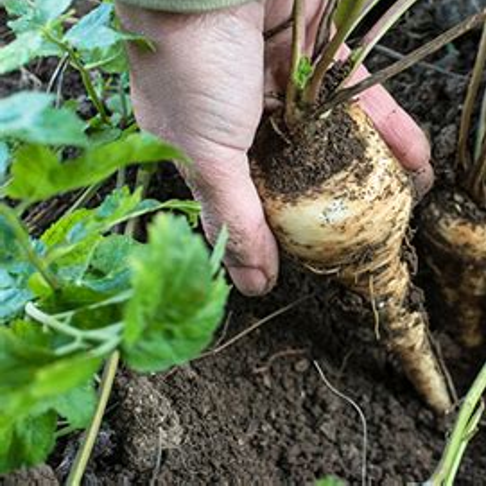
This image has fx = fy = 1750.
### Which is farther away in this picture, pixel (137, 352) or the parsnip near (363, 248)? Reply in plain English.
The parsnip near (363, 248) is further away.

### How far is the green leaf near (83, 167) from me, looking through this camera? Reply in plain English.
25.2 inches or so.

### Pixel (364, 246) — depth? Reply in plain English.
Estimated at 36.1 inches.

### Estimate the camera's range to pixel (246, 33). Reply in plain English.
The depth is 31.7 inches.

### i need the depth for pixel (153, 58)
Reply in plain English.
Its depth is about 31.4 inches.

